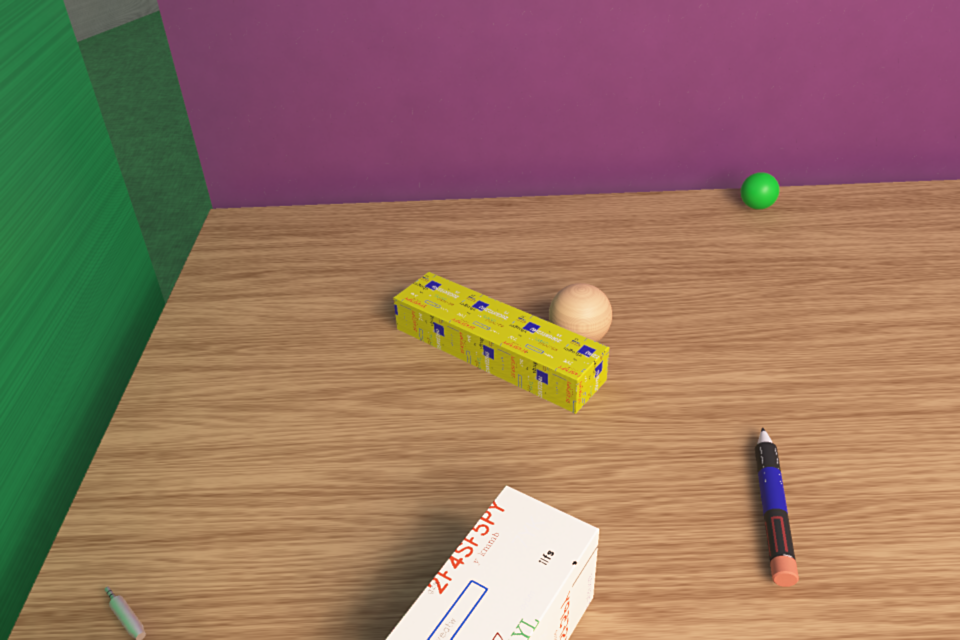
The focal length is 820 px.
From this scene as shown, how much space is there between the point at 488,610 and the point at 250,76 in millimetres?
656

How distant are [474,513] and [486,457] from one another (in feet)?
0.18

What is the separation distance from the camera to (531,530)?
47.9cm

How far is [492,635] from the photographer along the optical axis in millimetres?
427

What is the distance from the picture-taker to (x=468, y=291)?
2.383 feet

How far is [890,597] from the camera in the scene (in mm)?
516

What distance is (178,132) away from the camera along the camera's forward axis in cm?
296.7

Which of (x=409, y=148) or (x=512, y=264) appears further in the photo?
(x=409, y=148)

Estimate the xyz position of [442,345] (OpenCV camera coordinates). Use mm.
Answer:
(-33, 22, 716)

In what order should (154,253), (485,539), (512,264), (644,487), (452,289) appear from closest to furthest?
(485,539), (644,487), (452,289), (512,264), (154,253)

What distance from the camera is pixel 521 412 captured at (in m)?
0.66

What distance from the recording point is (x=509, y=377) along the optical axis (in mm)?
681

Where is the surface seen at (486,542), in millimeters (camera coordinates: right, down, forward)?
(4, 129, 473)

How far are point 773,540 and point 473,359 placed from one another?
0.916 feet

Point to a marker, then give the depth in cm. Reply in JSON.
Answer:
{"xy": [775, 513], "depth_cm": 55.1}

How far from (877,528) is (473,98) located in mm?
586

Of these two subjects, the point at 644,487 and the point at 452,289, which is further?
the point at 452,289

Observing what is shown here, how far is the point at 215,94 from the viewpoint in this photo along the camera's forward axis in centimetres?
89.0
